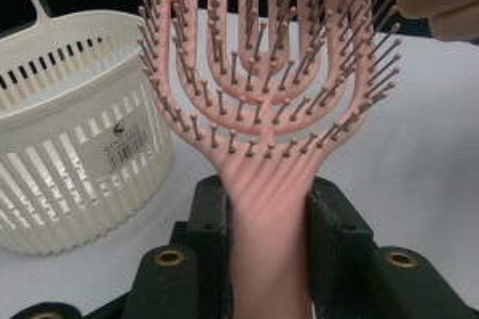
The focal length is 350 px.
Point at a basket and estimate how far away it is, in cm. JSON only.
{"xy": [32, 131], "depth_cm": 16.1}
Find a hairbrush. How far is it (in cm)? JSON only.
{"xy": [264, 99], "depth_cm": 9.0}
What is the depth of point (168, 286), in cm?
6.2
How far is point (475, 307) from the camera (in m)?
0.180
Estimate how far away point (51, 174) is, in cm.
17.9
